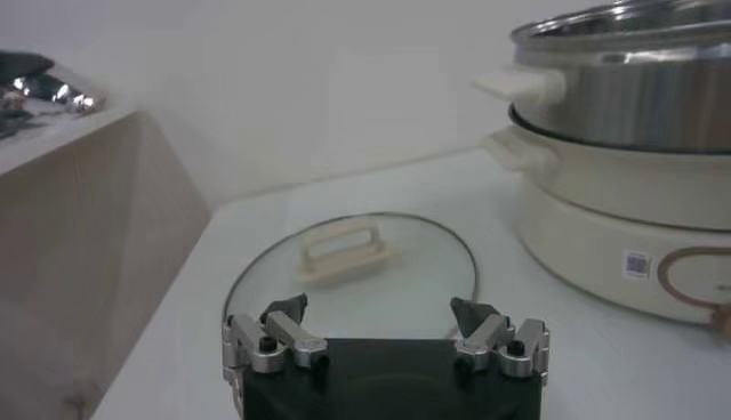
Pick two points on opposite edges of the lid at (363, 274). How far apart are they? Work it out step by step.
Real size ≈ 28.3 cm
Opposite edges: (243, 273), (478, 276)
Size in the image = √((478 - 243)² + (276 - 273)²) = 235 px
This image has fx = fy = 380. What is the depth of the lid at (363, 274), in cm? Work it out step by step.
Distance from the camera = focal length · real size / size in the image = 380 · 28.3 / 235 = 45.8 cm
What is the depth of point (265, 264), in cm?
48.0
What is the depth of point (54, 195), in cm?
66.3
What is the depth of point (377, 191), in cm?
60.9
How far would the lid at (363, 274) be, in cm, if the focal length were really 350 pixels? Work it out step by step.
Distance from the camera = focal length · real size / size in the image = 350 · 28.3 / 235 = 42.1 cm
